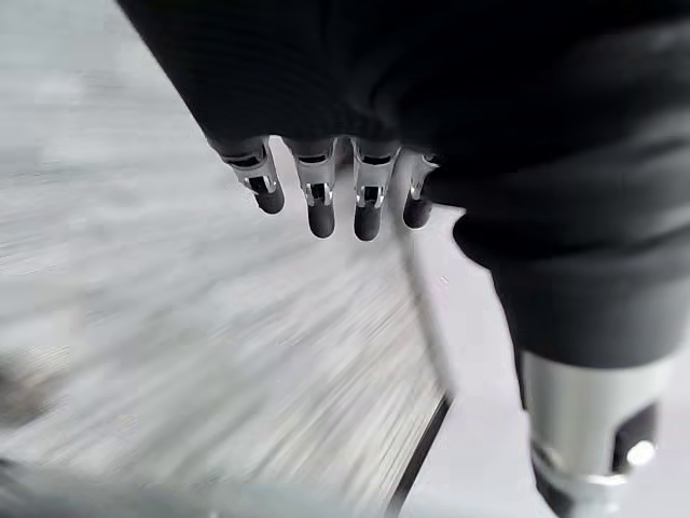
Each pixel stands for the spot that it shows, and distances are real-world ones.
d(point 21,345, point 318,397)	55.8 centimetres
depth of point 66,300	47.9 centimetres
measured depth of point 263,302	73.1 centimetres
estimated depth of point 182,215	62.5 centimetres
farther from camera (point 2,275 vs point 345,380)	point 345,380
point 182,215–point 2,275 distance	26.2 centimetres
